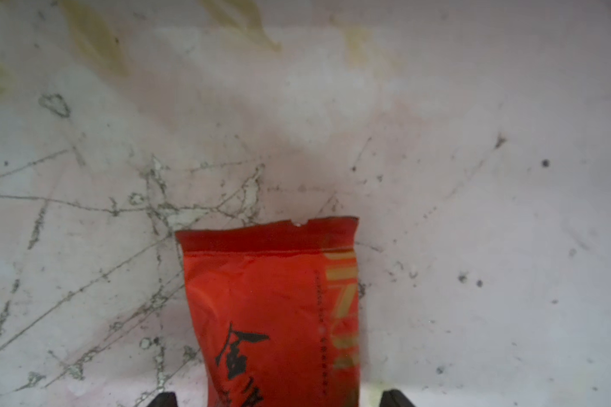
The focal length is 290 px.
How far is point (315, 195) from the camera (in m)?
0.096
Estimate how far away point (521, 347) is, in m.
0.107
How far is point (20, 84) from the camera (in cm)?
9.0
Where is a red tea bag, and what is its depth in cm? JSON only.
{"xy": [271, 278], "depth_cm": 8.9}
